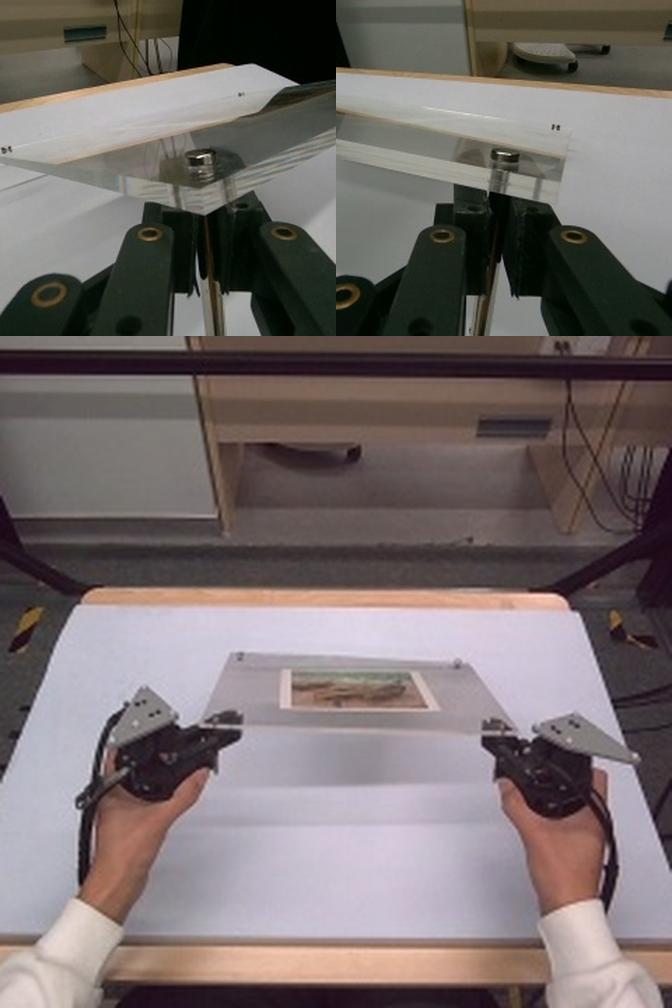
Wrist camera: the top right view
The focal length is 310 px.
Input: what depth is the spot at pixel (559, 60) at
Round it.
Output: About 176 centimeters.
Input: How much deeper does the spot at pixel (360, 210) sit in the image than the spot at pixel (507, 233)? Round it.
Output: About 17 centimeters.
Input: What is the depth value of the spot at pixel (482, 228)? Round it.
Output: About 8 centimeters.
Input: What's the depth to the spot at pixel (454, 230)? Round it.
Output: About 7 centimeters.
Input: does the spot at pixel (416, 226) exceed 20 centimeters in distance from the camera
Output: Yes.
